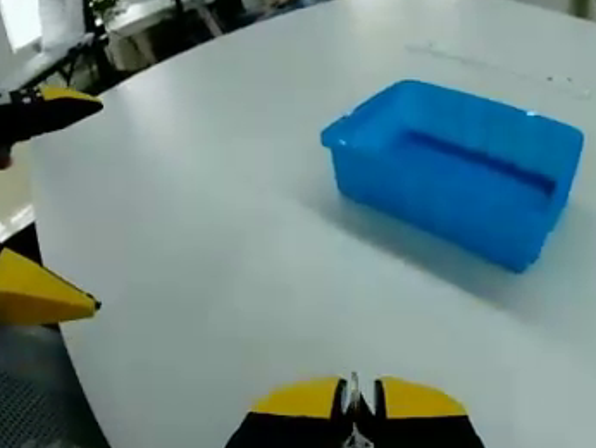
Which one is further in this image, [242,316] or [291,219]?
[291,219]

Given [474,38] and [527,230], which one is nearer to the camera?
[527,230]

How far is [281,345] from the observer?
202mm

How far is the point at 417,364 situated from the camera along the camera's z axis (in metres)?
0.177

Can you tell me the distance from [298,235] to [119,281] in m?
0.147

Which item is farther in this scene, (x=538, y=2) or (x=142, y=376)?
(x=538, y=2)

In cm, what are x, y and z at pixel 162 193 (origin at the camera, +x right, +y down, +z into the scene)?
(-13.0, -2.7, 33.3)

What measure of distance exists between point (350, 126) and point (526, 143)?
0.143m

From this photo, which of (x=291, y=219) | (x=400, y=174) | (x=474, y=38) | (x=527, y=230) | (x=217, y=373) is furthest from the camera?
(x=474, y=38)

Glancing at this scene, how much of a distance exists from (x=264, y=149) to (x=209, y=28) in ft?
7.110

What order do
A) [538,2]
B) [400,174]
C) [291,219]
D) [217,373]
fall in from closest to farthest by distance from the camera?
[217,373], [400,174], [291,219], [538,2]

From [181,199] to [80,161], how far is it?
9.21 inches

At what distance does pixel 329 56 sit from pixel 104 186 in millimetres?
377

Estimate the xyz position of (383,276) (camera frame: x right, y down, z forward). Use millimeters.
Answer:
(53, 33, 222)

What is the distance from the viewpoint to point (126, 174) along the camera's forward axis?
14.70 inches

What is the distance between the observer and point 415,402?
0.282 ft

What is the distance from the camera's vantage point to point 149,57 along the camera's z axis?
8.127 ft

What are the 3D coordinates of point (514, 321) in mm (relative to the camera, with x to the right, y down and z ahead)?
(122, 59, 178)

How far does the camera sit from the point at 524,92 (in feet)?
1.172

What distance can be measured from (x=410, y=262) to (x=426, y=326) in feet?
0.155

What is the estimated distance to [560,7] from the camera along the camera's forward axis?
1.636m

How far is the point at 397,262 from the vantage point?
0.228m

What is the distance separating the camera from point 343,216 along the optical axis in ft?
0.874
